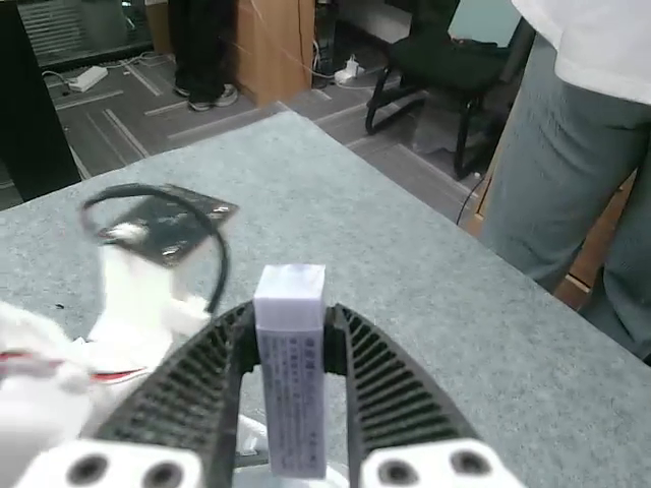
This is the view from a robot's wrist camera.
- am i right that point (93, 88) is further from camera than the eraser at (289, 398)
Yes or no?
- Yes.
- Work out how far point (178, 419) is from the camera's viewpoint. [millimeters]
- 87 millimeters.
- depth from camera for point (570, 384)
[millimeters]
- 433 millimeters.
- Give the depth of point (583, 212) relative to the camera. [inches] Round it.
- 25 inches.
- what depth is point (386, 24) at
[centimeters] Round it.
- 205 centimeters.
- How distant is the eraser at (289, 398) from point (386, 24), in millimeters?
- 2184 millimeters.
